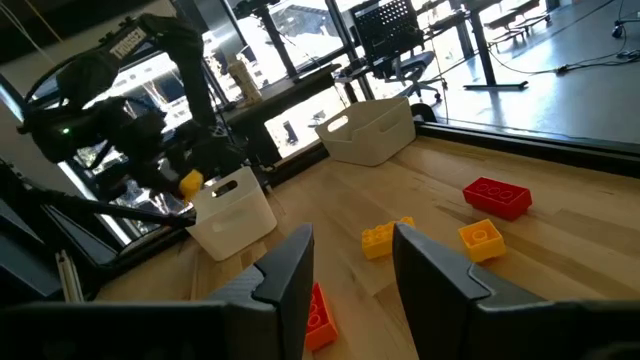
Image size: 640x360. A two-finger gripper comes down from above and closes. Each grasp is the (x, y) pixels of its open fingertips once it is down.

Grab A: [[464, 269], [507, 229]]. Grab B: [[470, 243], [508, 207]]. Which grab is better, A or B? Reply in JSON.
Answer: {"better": "A", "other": "finger_hits_object"}

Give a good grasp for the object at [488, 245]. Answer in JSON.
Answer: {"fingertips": [[455, 256], [510, 238]]}

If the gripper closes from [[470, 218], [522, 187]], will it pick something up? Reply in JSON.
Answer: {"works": true}

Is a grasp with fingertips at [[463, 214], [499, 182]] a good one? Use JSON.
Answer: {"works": true}

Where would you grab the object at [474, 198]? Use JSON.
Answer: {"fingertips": [[457, 202], [528, 217]]}

